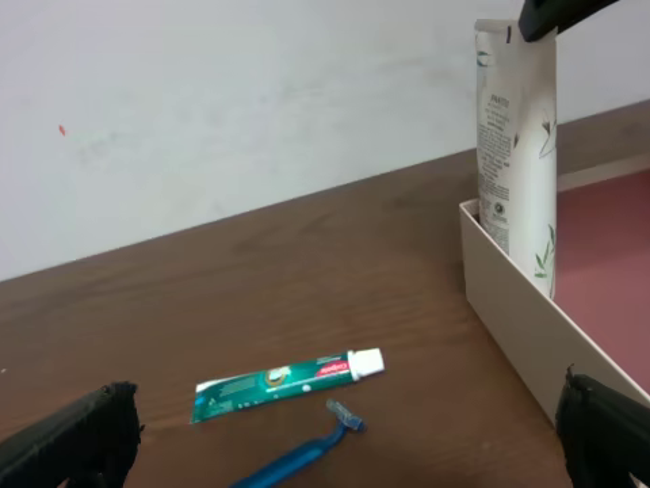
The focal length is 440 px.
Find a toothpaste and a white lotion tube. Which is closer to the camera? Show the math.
Toothpaste: at (225, 395), depth ≈ 32.3 cm
White lotion tube: at (515, 61), depth ≈ 22.3 cm
Depths: 22.3 < 32.3
Closer to the camera: white lotion tube
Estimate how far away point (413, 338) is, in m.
0.346
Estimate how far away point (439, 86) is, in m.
0.587
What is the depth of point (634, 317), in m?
0.315
